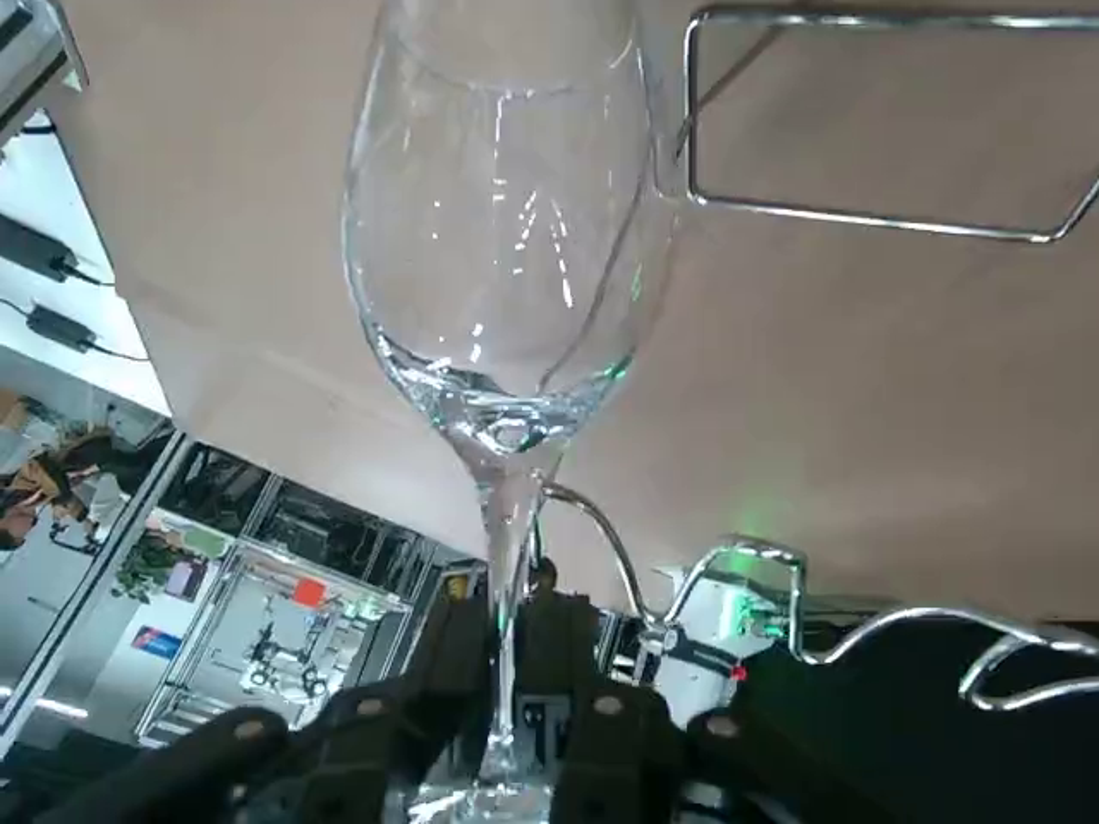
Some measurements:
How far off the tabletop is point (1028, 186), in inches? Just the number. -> 0.0
